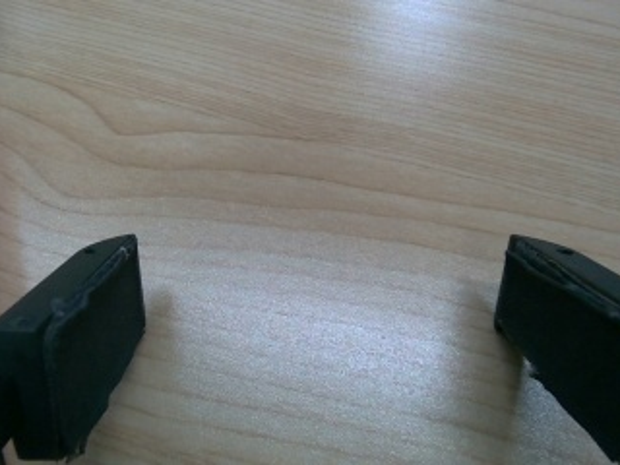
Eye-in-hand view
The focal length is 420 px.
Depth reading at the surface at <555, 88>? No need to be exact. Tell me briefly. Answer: The depth of the surface at <555, 88> is 0.14 meters.
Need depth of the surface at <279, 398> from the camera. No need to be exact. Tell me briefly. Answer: The range from the camera to the surface at <279, 398> is 0.09 meters.
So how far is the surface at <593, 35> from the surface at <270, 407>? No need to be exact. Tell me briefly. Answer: The distance separating the surface at <593, 35> and the surface at <270, 407> is roughly 0.17 meters.
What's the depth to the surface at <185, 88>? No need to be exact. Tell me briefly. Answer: From where the picture was taken, the surface at <185, 88> is about 0.14 meters away.
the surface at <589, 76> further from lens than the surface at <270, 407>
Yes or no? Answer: Yes
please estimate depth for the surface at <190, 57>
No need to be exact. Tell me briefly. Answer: The depth of the surface at <190, 57> is 0.14 meters.
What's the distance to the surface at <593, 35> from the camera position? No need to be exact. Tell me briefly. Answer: The surface at <593, 35> sits 0.16 meters from the camera.
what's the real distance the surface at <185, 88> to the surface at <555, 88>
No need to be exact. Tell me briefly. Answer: The surface at <185, 88> and the surface at <555, 88> are 0.12 meters apart.
